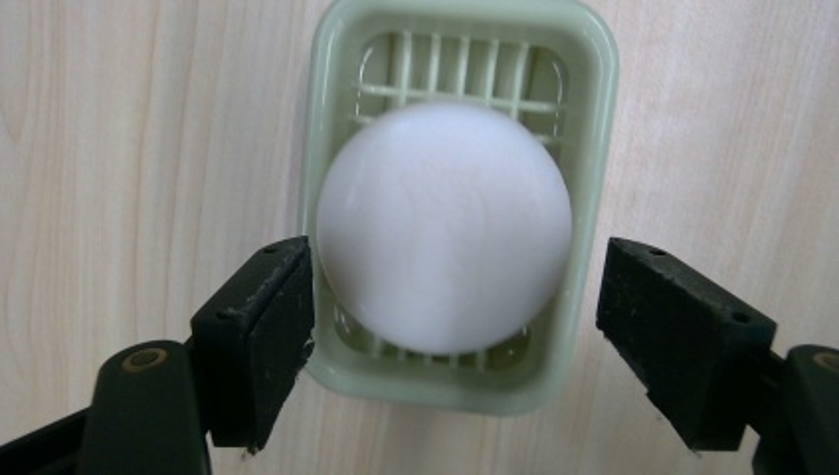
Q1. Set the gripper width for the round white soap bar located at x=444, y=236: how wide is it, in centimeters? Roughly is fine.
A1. Looks like 6 centimeters.

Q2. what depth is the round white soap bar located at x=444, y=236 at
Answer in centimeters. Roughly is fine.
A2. Close to 10 centimeters.

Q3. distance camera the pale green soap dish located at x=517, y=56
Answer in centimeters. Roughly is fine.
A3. Its depth is about 13 centimeters.

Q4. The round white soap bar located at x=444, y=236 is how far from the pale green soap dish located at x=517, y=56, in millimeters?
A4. Around 63 millimeters.

